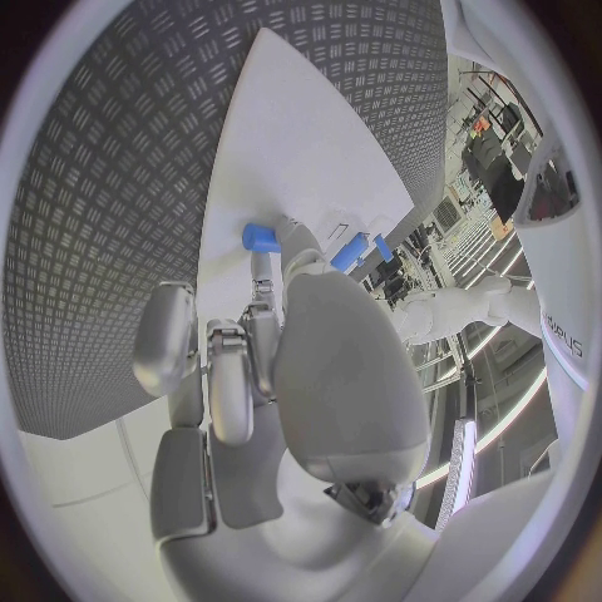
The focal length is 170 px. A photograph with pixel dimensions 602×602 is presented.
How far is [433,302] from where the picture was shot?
359 mm
